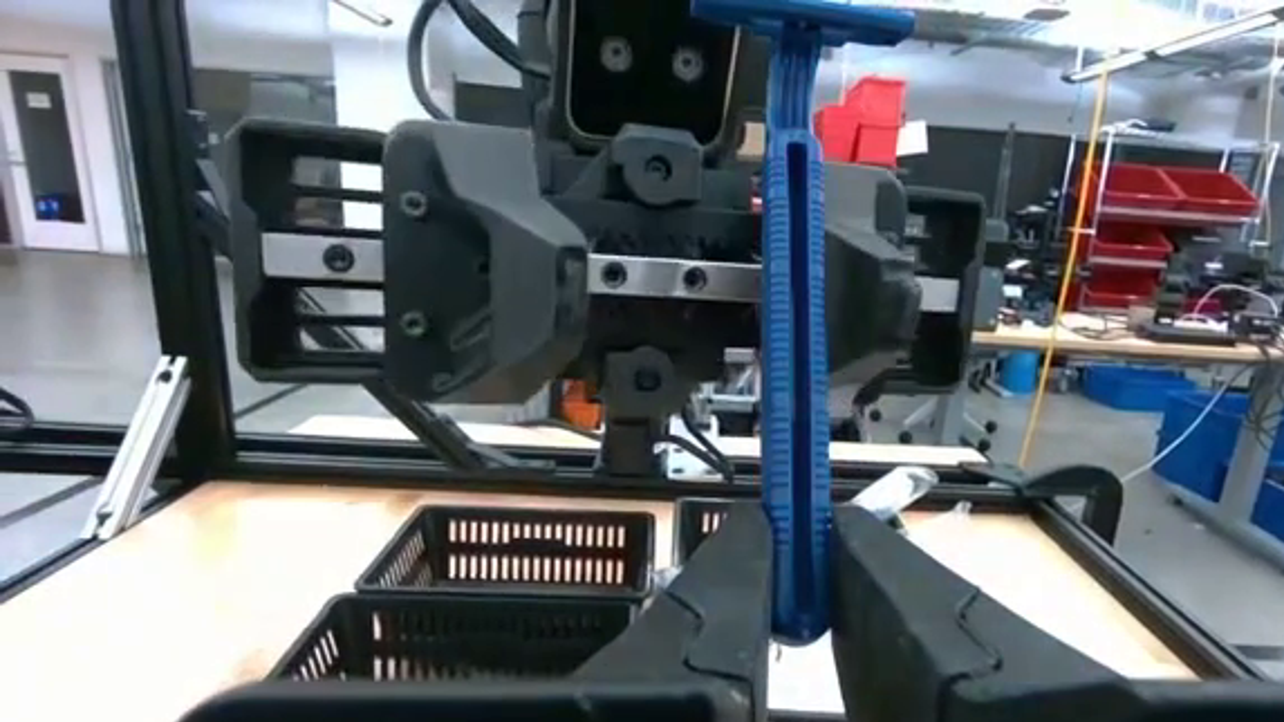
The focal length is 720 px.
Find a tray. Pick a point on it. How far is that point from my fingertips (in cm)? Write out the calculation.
Where the fingertips would meet: pixel (791, 529), depth ≈ 10.9 cm
Tray: pixel (464, 550), depth ≈ 47.4 cm
Ahead = object depth − fingertip depth = 47.4 − 10.9 = 36.5 cm
Right of the fingertips ≈ -17.9 cm
Down from the fingertips ≈ 7.6 cm
Straight-line distance = √(ahead² + right² + down²) = √(36.5² + (-17.9)² + 7.6²) = 41.4 cm
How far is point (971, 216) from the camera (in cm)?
19.7
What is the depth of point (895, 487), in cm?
50.2
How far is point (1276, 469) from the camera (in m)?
2.805
